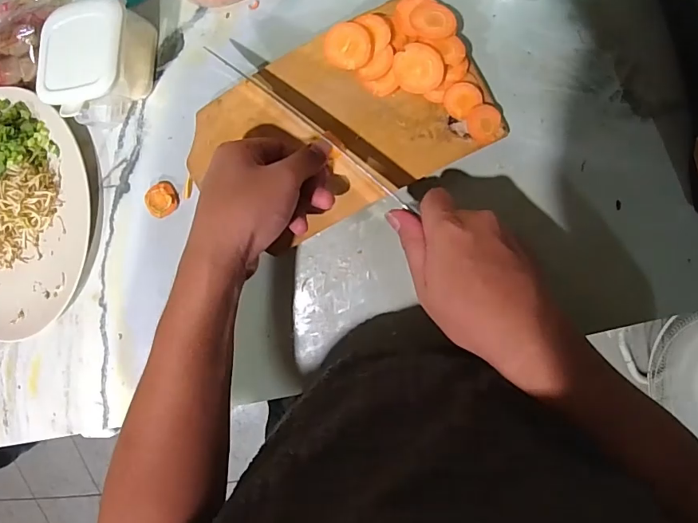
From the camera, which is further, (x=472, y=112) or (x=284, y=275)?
(x=284, y=275)

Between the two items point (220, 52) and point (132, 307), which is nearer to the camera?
point (220, 52)

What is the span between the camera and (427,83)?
0.33 metres

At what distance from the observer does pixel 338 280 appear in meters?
0.40

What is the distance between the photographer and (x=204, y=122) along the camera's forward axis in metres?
0.37

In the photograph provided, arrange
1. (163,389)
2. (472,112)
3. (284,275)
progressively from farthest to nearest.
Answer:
(284,275) → (472,112) → (163,389)

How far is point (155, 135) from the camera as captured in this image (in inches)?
15.11

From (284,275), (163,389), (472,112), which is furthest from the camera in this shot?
(284,275)

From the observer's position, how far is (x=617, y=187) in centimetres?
36.3

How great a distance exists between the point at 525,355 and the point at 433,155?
16.6cm

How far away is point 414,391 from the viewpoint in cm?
29.0

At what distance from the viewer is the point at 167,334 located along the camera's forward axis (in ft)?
0.93

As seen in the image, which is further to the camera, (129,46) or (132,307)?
(132,307)

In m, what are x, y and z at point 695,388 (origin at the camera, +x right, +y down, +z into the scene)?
(0.879, 0.267, 0.980)

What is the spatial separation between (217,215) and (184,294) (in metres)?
0.05

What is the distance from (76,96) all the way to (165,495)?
11.22 inches

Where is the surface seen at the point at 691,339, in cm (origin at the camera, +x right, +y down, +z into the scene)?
(92.2, 15.8, 107.2)

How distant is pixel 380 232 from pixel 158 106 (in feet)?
0.70

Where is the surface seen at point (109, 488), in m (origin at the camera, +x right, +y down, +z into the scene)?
(-0.156, 0.141, 0.265)

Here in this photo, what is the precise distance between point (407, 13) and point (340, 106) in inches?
3.50

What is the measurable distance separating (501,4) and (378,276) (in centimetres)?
25.1

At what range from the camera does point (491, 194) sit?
1.233 feet

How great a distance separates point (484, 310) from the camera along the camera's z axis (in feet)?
0.92
